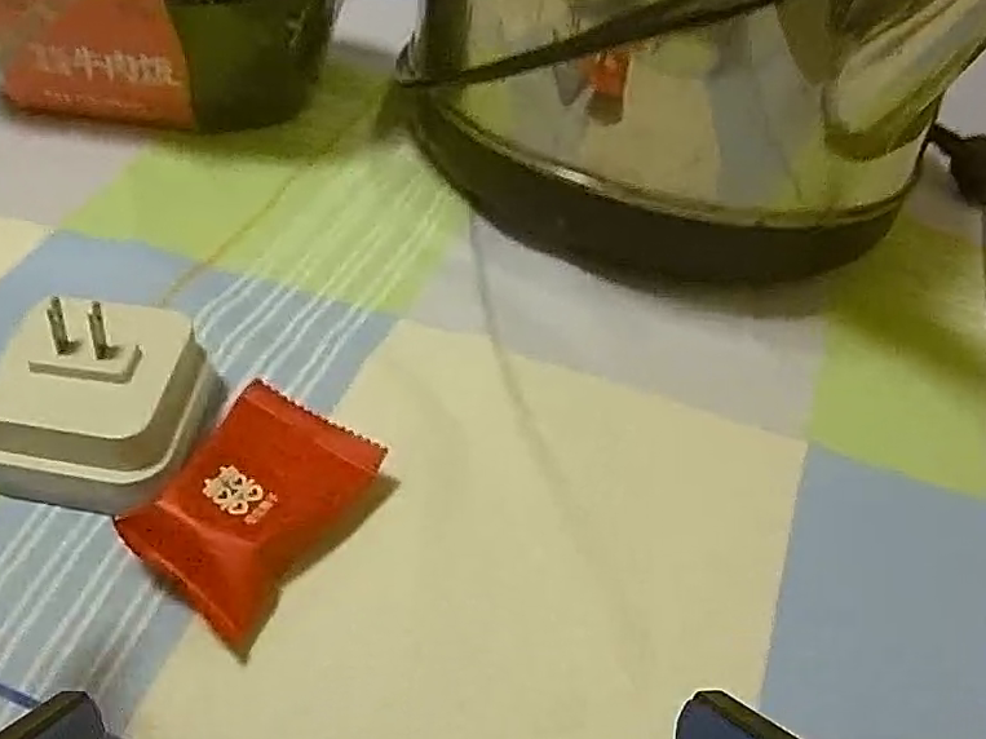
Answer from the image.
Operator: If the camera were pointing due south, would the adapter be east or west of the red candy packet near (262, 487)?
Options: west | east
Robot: east
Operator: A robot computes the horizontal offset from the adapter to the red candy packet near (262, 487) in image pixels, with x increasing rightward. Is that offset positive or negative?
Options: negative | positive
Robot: positive
